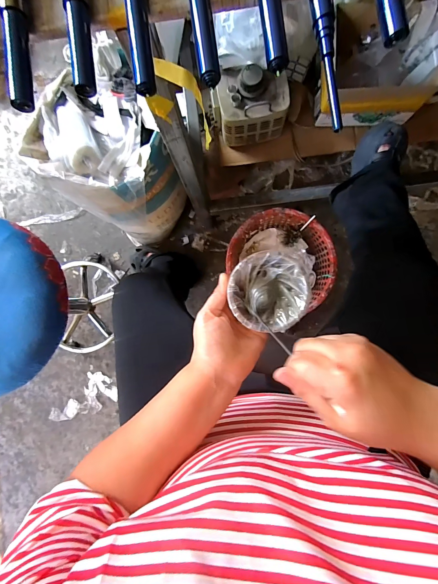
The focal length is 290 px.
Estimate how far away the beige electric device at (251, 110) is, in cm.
81.3
